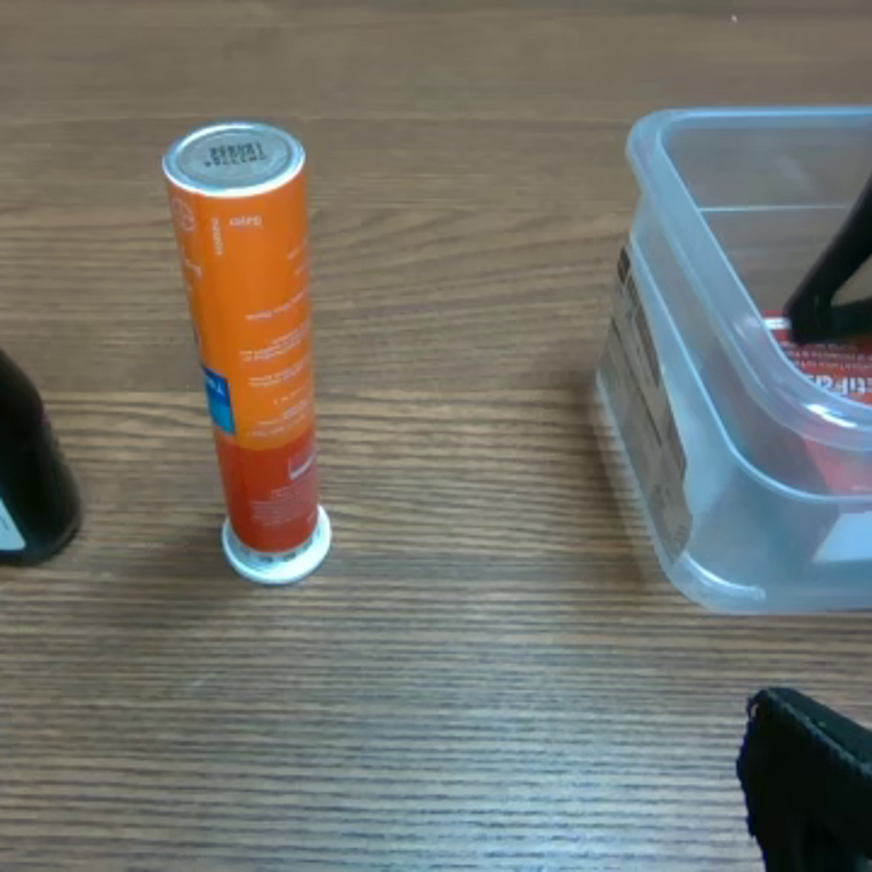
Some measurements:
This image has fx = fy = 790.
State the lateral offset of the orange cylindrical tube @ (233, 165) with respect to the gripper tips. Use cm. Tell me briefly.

Should be 2.4 cm to the left.

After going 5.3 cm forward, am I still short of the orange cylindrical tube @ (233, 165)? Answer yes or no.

Yes

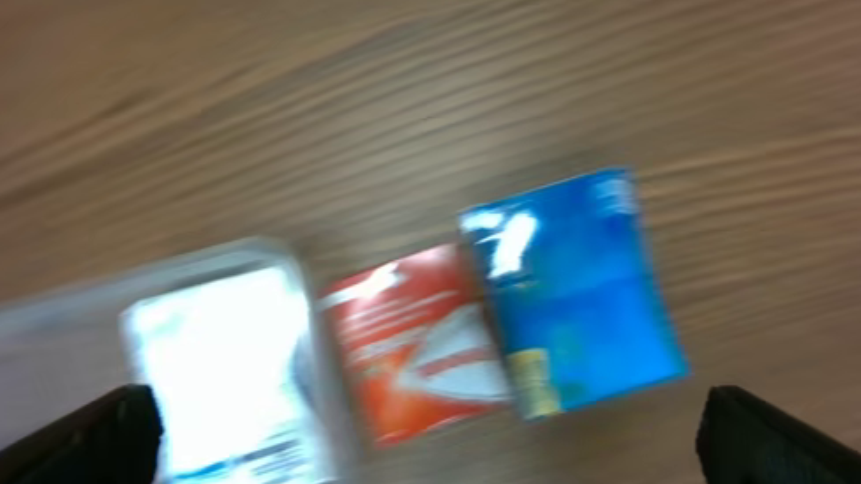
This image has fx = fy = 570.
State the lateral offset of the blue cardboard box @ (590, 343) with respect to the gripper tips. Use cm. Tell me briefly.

Should be 8.4 cm to the right.

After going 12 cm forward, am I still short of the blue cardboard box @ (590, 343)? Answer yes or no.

Yes

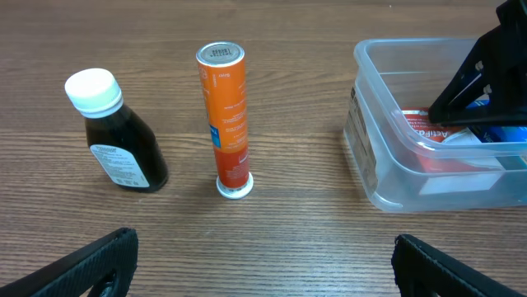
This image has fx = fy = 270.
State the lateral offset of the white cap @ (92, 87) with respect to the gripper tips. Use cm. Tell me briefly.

Should be 10.9 cm to the left.

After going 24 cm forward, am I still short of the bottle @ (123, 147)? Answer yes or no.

No

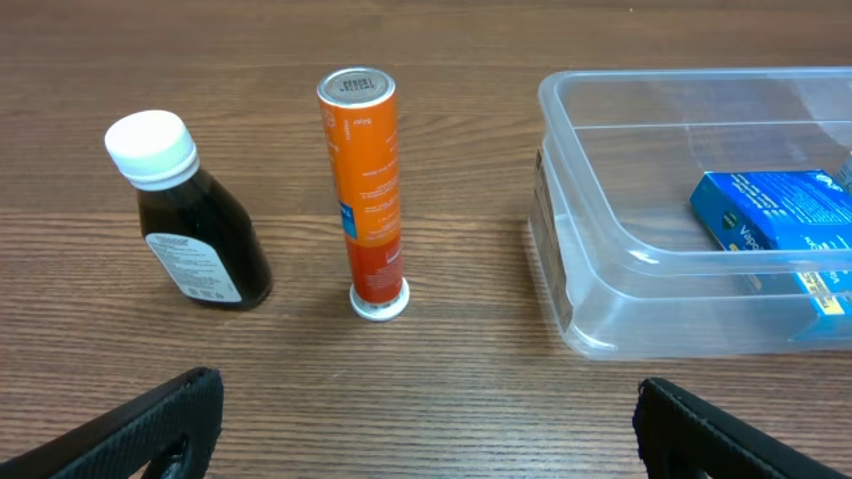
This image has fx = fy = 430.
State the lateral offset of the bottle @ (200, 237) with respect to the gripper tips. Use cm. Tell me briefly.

Should be 10.5 cm to the left.

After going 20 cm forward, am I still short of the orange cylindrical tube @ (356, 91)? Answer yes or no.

No

